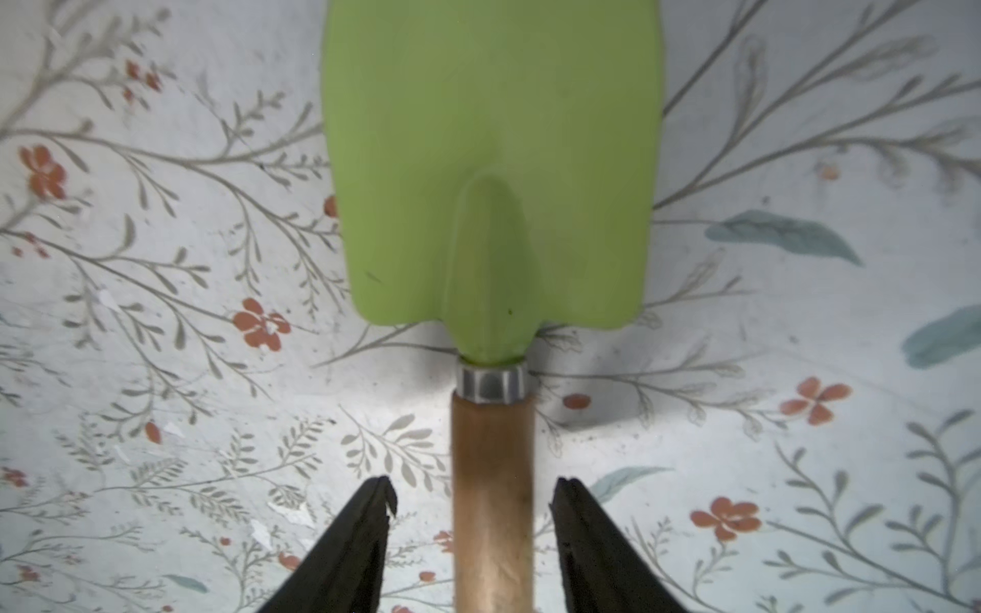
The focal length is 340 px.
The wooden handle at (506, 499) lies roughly 10 mm from the fingertips.
